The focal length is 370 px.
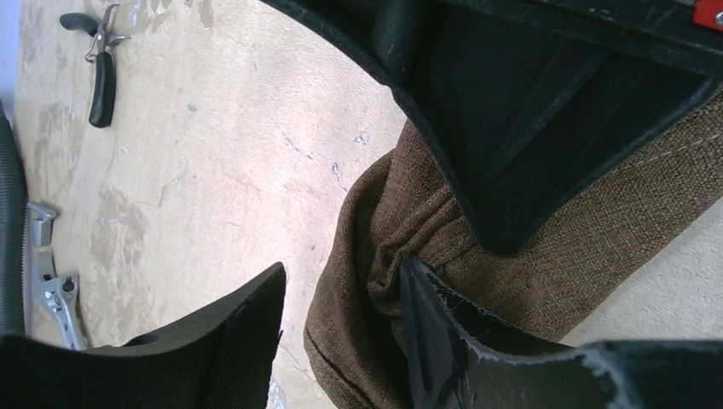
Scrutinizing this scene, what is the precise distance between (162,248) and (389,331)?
196mm

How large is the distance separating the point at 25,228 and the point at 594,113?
523mm

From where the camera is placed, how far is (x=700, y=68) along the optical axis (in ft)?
0.21

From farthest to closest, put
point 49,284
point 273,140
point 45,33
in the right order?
point 45,33 > point 49,284 > point 273,140

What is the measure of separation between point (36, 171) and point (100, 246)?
0.15 m

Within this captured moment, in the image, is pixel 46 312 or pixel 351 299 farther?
pixel 46 312

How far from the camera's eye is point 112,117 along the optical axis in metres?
0.30

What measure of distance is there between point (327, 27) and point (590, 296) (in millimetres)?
118

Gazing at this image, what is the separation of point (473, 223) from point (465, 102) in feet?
0.14

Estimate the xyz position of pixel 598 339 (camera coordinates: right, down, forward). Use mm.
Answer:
(85, 48, 133)

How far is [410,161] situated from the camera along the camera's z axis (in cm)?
14.1

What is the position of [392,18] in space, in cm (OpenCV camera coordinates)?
(0.5, -3.6, 7.0)

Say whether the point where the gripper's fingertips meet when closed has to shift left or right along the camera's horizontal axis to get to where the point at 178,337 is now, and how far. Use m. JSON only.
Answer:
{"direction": "left", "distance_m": 0.030}

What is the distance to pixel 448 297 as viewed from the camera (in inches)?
4.10

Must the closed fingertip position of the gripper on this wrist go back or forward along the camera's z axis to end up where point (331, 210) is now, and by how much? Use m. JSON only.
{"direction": "forward", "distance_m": 0.040}

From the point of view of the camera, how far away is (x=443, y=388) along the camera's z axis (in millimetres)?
88

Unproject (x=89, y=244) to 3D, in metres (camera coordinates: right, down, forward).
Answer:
(-0.251, 0.033, 0.326)

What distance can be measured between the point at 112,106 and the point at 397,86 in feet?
1.02

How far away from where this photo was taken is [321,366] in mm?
153

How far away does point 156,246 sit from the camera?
0.27 metres

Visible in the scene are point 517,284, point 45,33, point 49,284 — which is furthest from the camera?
point 45,33

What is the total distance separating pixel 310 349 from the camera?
0.521ft

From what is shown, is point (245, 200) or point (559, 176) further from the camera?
point (245, 200)

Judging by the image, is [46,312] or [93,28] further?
[46,312]

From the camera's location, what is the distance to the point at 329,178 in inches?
7.39

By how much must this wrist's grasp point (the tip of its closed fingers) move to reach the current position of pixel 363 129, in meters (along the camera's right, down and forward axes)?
(0.006, -0.063, 0.028)

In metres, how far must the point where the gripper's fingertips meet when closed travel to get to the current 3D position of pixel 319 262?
0.05
